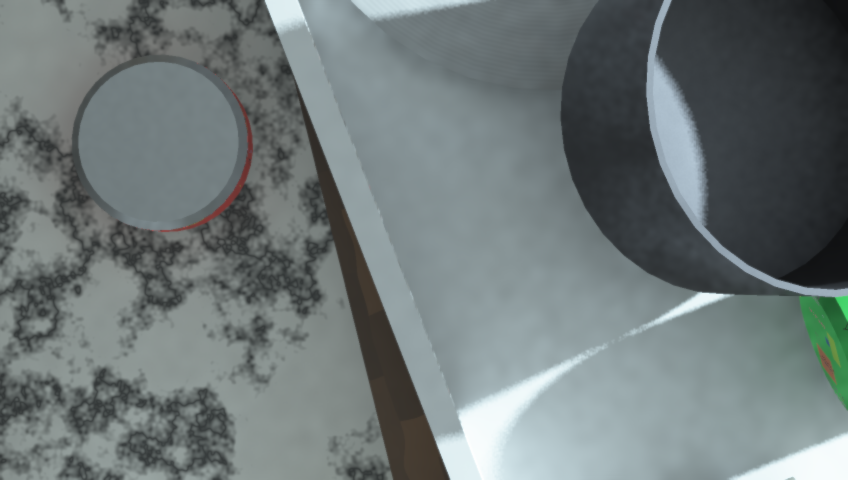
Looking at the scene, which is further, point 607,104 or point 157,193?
point 157,193

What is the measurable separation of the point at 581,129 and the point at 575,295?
0.121 meters

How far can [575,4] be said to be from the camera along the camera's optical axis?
892 mm

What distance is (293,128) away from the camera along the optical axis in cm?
90.2

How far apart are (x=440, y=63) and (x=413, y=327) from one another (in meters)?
0.138

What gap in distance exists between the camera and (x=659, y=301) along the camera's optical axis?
2.941 feet

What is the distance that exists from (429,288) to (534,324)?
0.181 feet

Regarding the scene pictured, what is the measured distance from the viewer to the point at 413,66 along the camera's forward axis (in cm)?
89.9

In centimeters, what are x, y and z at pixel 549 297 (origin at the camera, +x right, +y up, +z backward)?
(6.2, -2.9, -89.7)

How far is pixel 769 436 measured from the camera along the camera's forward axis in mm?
895

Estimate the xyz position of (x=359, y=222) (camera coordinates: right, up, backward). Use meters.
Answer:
(-0.029, 0.008, -0.825)

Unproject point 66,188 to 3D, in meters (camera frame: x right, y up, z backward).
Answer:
(-0.178, 0.026, -0.901)

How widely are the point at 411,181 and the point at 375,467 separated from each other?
0.143m

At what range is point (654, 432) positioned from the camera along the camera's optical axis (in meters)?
0.895

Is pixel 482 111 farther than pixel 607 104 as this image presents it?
Yes

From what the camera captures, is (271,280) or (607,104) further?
(271,280)

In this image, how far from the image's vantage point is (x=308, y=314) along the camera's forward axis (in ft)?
2.953

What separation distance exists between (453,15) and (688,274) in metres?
0.184

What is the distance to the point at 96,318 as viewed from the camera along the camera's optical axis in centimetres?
90.0

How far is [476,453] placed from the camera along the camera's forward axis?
2.936 feet

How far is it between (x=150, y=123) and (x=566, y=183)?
0.677 ft
